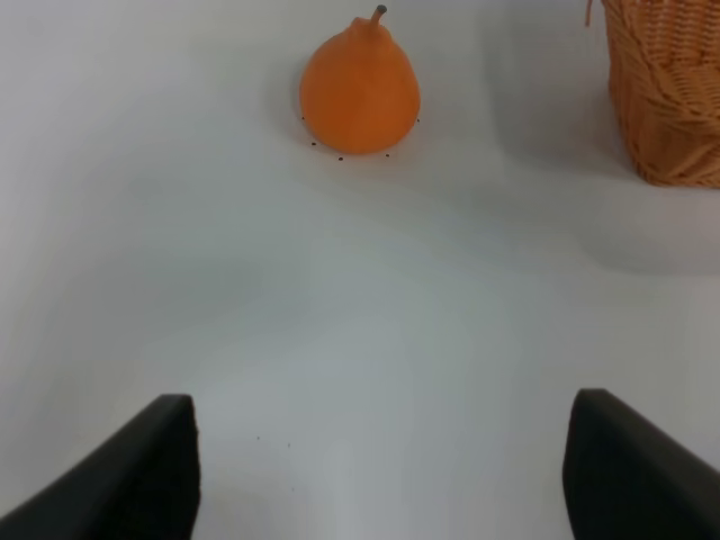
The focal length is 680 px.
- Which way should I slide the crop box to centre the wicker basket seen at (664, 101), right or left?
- right
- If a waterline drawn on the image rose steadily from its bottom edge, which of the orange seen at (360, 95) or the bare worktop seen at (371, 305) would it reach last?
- the orange
